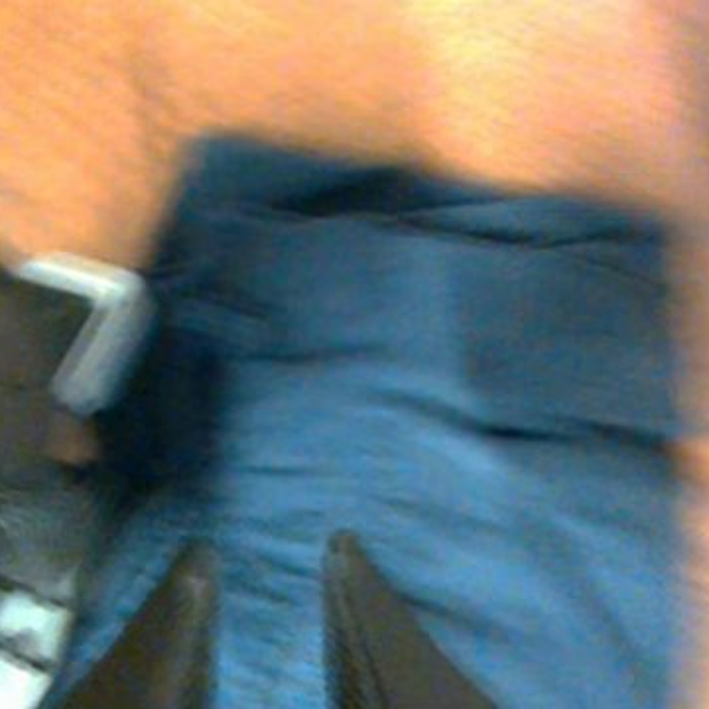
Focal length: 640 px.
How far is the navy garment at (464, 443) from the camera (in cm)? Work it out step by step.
Physical size ~ 23.5 cm
Opposite edges: (114, 414), (669, 460)
Size in the image = sqrt((669 - 114)**2 + (460 - 414)**2) = 557 px
Distance = focal length * physical size / size in the image = 640 * 23.5 / 557 = 27.0 cm
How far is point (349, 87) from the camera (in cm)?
28.7
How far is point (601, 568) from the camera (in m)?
0.256
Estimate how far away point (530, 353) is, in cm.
26.6
